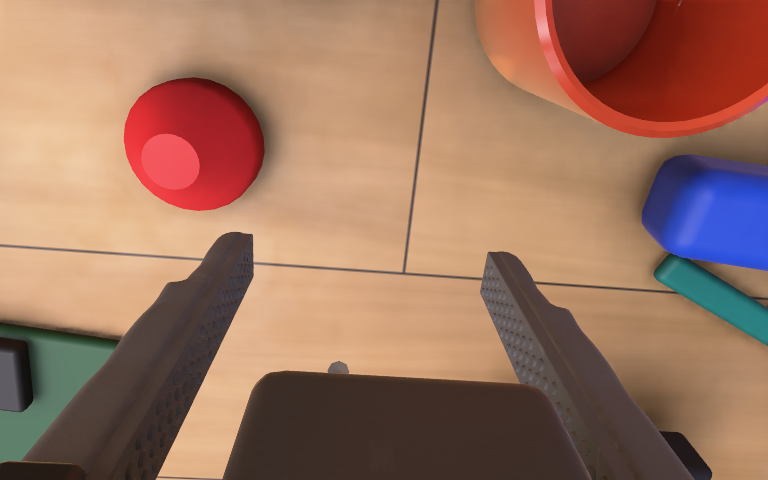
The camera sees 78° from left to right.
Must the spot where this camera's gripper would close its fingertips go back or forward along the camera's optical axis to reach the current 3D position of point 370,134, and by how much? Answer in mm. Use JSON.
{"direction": "forward", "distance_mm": 31}

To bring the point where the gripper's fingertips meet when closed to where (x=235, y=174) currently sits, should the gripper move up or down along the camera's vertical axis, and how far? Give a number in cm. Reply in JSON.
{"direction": "up", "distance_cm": 3.4}

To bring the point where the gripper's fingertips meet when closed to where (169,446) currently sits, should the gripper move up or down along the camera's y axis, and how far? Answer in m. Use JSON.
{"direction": "down", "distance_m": 0.034}

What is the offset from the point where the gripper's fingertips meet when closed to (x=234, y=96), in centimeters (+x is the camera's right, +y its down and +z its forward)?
(-5.4, -6.5, 1.8)

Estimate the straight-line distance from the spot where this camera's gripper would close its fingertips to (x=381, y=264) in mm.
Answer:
55

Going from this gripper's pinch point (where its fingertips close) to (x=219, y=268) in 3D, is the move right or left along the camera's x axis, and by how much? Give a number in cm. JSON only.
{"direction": "left", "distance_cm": 4.2}

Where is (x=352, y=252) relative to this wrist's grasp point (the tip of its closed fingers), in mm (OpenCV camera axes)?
(-10, -3, 52)

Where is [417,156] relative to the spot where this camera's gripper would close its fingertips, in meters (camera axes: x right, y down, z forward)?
(0.019, -0.044, 0.036)

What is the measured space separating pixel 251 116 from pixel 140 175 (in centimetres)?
4.8

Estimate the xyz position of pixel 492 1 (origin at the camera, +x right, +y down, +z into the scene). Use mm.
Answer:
(34, -75, 149)

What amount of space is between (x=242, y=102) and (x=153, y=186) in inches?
1.86

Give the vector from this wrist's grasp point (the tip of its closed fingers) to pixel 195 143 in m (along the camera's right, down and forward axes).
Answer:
(-0.061, -0.042, -0.002)

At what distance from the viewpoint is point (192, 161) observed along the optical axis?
168 mm

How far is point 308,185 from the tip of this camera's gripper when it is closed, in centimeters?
5.8

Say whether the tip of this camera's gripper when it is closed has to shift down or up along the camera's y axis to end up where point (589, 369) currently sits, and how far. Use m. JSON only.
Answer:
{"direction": "down", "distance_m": 0.021}

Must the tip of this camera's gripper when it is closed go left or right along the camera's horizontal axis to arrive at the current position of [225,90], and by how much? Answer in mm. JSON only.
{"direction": "left", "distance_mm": 57}

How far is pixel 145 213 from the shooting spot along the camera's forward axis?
0.21m

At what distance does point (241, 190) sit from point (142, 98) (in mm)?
48

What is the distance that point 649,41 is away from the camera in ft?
0.58

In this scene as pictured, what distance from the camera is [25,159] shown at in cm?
19.9
